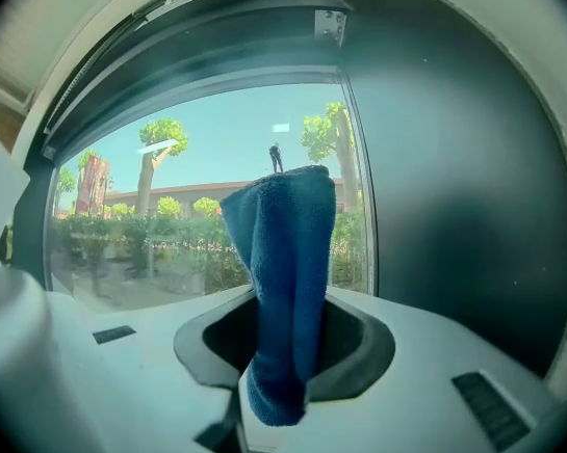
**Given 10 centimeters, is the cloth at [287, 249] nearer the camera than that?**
yep

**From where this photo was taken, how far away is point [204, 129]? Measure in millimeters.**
184 millimeters

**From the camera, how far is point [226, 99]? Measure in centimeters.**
17.4 centimeters

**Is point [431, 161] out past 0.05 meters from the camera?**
yep

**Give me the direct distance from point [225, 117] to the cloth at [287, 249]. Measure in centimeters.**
20.7 centimeters

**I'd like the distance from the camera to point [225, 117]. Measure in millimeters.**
180 millimeters

